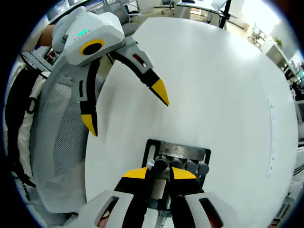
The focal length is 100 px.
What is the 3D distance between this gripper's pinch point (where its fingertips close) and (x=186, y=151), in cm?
5.6

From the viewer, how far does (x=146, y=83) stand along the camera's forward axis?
0.491 feet

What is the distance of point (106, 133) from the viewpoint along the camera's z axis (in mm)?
219

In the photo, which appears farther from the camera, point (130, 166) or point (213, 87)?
point (213, 87)

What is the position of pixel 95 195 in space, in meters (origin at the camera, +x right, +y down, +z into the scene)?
(-0.177, 0.213, 0.185)

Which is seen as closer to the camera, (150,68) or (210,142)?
(150,68)

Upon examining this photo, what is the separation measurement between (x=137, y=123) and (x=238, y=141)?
256mm

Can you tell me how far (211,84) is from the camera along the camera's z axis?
228 millimetres

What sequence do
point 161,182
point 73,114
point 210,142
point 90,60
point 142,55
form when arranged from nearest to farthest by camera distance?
point 90,60 → point 142,55 → point 161,182 → point 210,142 → point 73,114

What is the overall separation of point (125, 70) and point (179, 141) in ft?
0.792

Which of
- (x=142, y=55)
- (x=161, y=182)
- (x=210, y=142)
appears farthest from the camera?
(x=210, y=142)

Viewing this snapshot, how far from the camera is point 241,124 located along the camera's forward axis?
200 mm

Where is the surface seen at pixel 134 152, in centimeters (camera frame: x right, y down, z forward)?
(-5.0, 6.8, 20.7)

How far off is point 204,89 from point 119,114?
0.218m

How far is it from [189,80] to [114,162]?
271 mm

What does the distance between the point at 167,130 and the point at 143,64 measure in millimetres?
138

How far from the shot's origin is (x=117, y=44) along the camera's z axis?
0.095 m

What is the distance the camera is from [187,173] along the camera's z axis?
0.284 ft

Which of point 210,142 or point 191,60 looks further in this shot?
point 191,60

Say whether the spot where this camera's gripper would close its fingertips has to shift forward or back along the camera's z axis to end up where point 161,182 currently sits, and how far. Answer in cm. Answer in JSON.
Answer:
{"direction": "forward", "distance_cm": 4.2}

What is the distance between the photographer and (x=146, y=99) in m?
0.230

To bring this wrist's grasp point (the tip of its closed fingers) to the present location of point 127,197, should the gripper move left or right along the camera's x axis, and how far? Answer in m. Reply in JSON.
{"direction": "left", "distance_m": 0.023}

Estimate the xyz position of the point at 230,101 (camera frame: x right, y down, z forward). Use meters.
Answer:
(0.194, -0.053, 0.215)

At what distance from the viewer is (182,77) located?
9.34 inches

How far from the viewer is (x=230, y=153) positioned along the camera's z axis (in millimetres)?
189

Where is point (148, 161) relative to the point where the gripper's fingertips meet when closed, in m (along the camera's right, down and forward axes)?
(-0.024, 0.023, 0.074)

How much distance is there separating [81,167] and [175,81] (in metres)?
0.363
